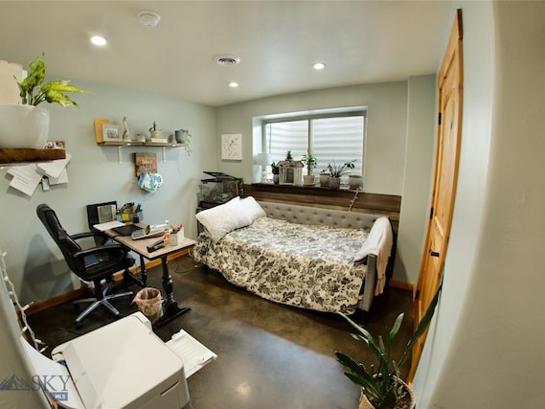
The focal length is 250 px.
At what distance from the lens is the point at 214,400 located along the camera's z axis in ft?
5.39

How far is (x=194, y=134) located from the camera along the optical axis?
160 inches

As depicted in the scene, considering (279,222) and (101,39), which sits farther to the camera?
(279,222)

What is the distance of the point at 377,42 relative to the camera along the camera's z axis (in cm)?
193

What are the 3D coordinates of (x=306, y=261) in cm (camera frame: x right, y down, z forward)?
(33, 57, 257)

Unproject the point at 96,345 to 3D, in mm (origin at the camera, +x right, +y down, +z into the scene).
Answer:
(-914, 728, 1265)

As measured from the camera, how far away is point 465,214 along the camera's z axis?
0.97 m

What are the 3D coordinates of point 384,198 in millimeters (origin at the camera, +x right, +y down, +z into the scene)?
(1389, -72, 3220)

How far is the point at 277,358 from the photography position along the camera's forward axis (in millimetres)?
2006

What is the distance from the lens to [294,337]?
225 centimetres

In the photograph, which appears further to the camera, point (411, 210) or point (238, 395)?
point (411, 210)

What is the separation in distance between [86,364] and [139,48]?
2113 millimetres

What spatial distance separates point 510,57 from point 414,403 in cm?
134

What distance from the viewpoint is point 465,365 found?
84cm

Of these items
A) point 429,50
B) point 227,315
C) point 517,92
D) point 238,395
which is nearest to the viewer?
point 517,92

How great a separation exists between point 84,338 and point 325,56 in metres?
2.60

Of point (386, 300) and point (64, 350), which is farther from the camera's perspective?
point (386, 300)

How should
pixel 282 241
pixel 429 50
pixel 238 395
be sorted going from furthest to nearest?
1. pixel 282 241
2. pixel 429 50
3. pixel 238 395

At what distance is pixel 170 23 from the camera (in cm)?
158

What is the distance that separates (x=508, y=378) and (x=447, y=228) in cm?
67

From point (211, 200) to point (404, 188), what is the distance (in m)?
2.80

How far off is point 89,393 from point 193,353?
1.07 m

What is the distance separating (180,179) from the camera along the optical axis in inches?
155
